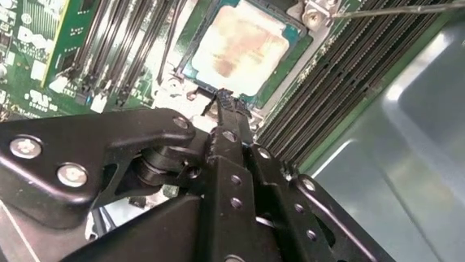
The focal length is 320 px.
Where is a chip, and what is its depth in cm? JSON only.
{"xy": [241, 45], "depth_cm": 17.3}
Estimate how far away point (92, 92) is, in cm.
18.5
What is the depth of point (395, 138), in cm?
17.6
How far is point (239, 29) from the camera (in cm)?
16.8
